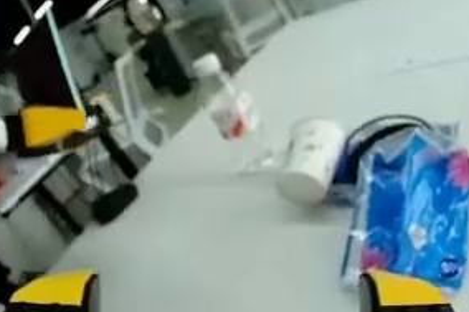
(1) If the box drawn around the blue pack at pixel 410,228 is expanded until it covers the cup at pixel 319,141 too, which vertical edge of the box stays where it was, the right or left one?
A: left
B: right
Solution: B: right
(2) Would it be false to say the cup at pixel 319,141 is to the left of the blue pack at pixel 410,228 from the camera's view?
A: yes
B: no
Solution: B: no
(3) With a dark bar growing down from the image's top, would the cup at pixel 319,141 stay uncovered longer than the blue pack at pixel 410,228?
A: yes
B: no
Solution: B: no
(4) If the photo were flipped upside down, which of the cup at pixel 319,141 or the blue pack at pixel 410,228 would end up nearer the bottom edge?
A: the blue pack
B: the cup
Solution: B: the cup
